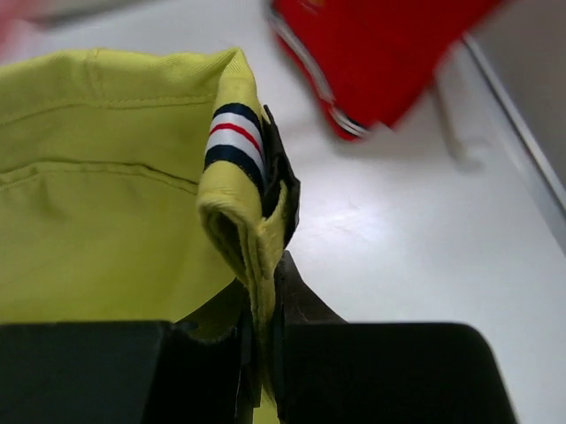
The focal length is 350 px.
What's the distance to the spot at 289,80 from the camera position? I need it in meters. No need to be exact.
0.43 meters.
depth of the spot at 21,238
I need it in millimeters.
196 millimeters.
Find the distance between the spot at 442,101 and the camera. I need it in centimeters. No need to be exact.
40 centimeters.
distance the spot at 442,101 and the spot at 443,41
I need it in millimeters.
150 millimeters.
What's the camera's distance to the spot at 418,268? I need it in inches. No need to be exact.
14 inches.
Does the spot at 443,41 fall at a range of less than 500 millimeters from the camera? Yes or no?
Yes.
